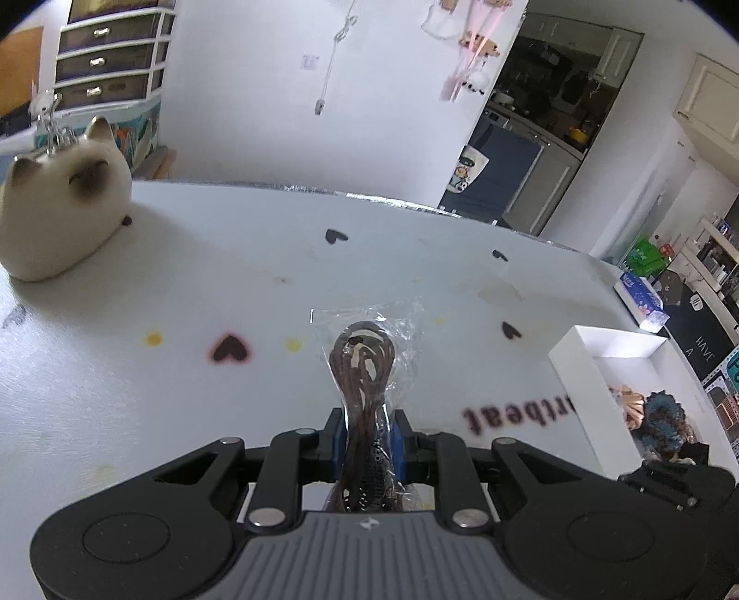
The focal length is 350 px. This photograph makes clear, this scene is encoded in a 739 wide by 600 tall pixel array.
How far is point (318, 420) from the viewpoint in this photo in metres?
0.230

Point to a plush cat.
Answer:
(60, 217)

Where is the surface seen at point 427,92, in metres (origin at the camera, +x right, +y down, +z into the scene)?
(0.212, -0.883, 1.000)

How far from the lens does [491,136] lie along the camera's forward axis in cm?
122.8

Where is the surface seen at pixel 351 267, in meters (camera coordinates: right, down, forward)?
(-0.017, -0.073, 0.356)

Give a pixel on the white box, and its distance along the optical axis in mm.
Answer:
(582, 369), 308 mm

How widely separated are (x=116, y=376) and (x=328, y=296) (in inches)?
7.71

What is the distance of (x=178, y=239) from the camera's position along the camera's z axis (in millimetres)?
307

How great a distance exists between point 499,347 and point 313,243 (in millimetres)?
228

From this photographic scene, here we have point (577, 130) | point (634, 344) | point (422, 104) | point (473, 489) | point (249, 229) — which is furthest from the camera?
point (577, 130)

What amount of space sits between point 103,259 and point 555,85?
3489 millimetres

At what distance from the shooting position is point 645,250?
1.615m

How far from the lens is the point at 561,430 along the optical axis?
11.44 inches

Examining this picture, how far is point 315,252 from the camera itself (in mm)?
354

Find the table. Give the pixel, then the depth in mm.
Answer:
(185, 369), 221 mm

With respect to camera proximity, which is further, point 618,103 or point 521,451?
point 618,103

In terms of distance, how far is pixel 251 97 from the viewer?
2.937 ft

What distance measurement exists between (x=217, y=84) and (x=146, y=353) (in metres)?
1.086

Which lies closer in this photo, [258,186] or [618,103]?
[258,186]

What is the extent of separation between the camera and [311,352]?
26.7 cm
